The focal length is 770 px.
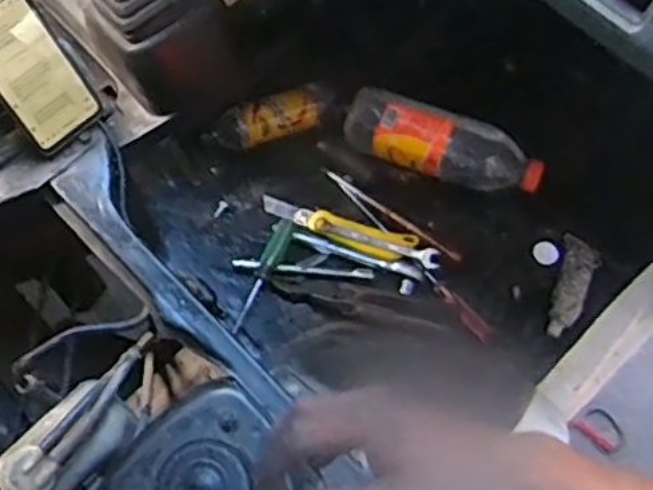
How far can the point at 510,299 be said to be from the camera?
943 mm

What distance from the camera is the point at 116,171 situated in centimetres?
74.8

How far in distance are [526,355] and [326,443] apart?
494mm

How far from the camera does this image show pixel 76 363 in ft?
2.956

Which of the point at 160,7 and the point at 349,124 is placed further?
the point at 349,124

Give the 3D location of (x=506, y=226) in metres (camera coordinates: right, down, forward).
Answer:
(0.218, -0.023, 0.968)

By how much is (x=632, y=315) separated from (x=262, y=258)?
445 mm

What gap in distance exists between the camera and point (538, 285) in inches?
37.40

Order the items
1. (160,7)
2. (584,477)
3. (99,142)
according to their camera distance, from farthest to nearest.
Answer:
1. (160,7)
2. (99,142)
3. (584,477)

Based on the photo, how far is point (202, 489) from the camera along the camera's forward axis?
2.005ft

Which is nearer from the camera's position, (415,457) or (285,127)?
(415,457)

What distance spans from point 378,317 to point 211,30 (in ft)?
1.274

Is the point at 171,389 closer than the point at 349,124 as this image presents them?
Yes

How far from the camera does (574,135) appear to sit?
0.911m

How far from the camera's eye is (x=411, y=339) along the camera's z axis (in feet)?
2.811

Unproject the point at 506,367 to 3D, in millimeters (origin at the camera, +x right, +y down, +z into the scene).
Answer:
(195, 134, 870)

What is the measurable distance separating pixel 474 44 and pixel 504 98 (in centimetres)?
7.4

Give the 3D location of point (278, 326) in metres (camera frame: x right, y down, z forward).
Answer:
(-0.057, 0.094, 0.898)

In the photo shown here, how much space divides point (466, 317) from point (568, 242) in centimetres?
16.9

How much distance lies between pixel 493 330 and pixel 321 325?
0.646ft

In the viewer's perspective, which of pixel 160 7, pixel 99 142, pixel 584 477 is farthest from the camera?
pixel 160 7

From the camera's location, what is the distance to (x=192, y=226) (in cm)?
93.8

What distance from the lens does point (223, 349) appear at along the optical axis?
67.3cm
